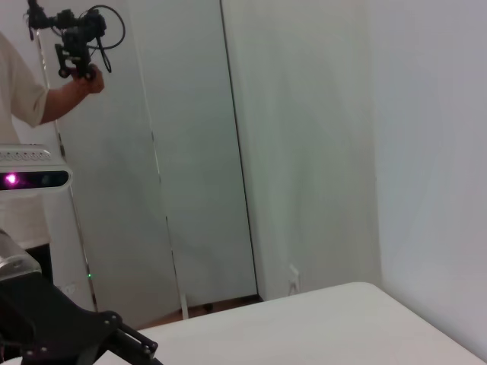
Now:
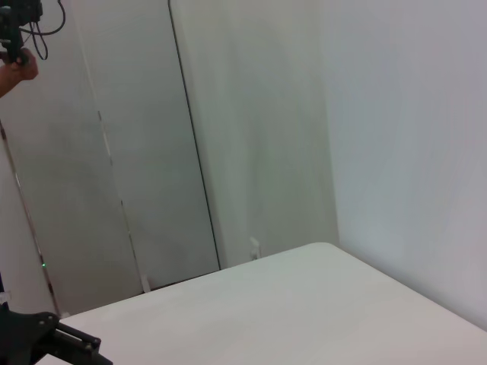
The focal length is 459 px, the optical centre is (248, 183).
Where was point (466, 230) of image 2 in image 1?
out of view
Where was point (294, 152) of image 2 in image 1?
[340, 186]
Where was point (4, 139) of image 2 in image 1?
[63, 155]
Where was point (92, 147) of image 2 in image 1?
[143, 164]
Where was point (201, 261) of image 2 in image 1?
[239, 282]
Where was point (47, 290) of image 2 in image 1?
[91, 298]
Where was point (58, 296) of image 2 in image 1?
[100, 305]
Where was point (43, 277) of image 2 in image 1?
[88, 288]
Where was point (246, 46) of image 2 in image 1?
[298, 79]
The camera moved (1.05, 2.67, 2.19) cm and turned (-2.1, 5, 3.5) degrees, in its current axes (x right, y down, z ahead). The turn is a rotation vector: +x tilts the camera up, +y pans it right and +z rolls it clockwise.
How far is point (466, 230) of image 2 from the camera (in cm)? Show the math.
In image 1: out of view, so can't triangulate
Depth by eye ~ 53.1 cm
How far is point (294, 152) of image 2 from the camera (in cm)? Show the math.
In image 1: (340, 186)
Lens distortion: small
Without the rotation = (340, 186) rotated by (2.1, -5, -3.5) degrees = (299, 165)
Disparity in y = 165 - 152 = 13 px
Pixels from centre = 165 - 183 = -18 px
Depth = (focal length * move down - pixels from centre * move ahead) / disparity = (459 * 2.67 - (-18) * 2.19) / 13 = (1225.53 - (-39.42)) / 13 = 1264.95 / 13 = 97.3 cm
